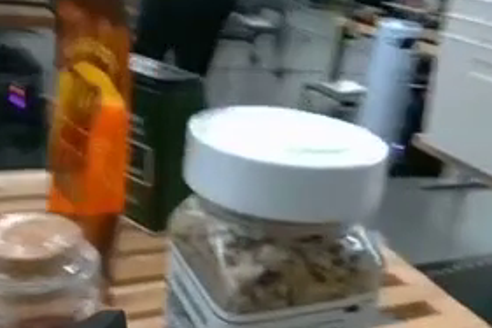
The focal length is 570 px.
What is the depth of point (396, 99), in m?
2.077
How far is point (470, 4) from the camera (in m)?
1.010
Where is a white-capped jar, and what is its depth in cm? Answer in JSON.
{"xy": [275, 255], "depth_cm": 11.8}
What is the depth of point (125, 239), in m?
0.288
